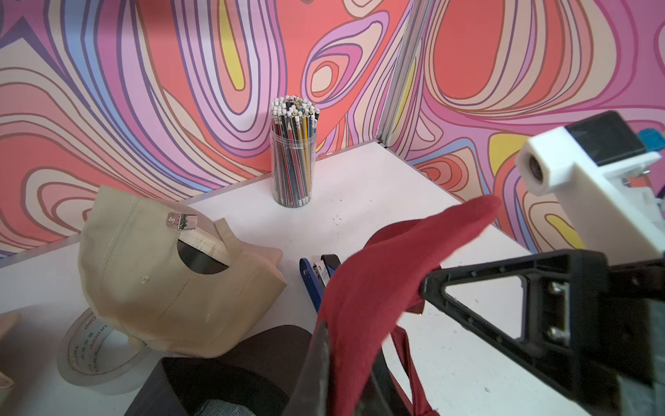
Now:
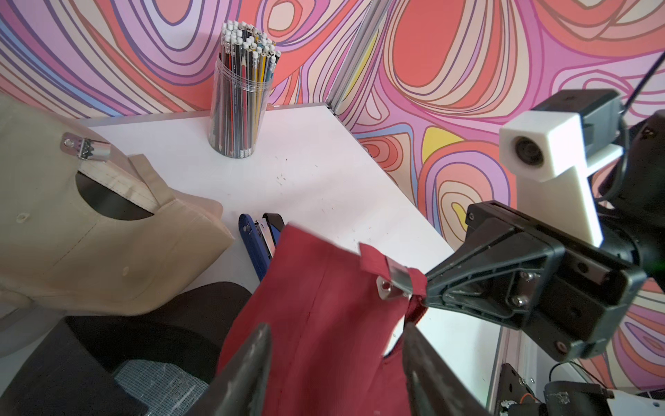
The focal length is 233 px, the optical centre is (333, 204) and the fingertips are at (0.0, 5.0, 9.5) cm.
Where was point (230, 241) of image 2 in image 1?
[284, 284]
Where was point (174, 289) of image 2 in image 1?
[241, 332]
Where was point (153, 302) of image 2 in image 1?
[225, 345]
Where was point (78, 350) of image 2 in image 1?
[166, 387]
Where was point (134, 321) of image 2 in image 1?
[211, 363]
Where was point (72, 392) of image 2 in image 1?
out of view
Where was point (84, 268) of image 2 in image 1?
[180, 316]
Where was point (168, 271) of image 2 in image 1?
[237, 316]
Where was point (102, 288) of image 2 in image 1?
[191, 333]
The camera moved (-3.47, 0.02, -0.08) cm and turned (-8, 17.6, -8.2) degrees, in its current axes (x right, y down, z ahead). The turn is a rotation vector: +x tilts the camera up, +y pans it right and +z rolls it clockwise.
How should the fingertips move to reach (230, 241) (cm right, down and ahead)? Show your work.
Match in image 1: (284, 284)
Lens distortion: small
Without the rotation = (284, 284) rotated by (8, -17.6, 8.2) degrees = (195, 243)
Parallax in x = 195 − 230 = -35 px
Pixels from centre = 195 − 333 = -138 px
Depth = (focal length × move right − pixels from centre × move ahead) / parallax = (233 × (-3.47) − (-138) × (-0.08)) / (-35) = (-808.51 − 11.04) / (-35) = -819.55 / (-35) = 23.4 cm
Right of the camera ≈ -10.3 cm
Down from the camera ≈ 3.5 cm
From the fingertips = (right, down, depth) − fingertips = (-10.3, 3.5, 23.4) − (0.0, 5.0, 9.5) = (-10.3, -1.5, 13.9) cm
Is that point where the fingertips would close? no
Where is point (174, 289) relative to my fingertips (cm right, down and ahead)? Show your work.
Match in image 1: (241, 332)
Lens distortion: small
Without the rotation = (241, 332) rotated by (8, -17.6, 8.2) degrees = (135, 292)
Parallax in x = 135 − 174 = -39 px
Pixels from centre = 135 − 333 = -198 px
Depth = (focal length × move right − pixels from centre × move ahead) / parallax = (233 × (-3.47) − (-198) × (-0.08)) / (-39) = (-808.51 − 15.84) / (-39) = -824.35 / (-39) = 21.1 cm
Right of the camera ≈ -14.4 cm
Down from the camera ≈ 7.3 cm
From the fingertips = (right, down, depth) − fingertips = (-14.4, 7.3, 21.1) − (0.0, 5.0, 9.5) = (-14.4, 2.3, 11.6) cm
Is that point where the fingertips would close? no
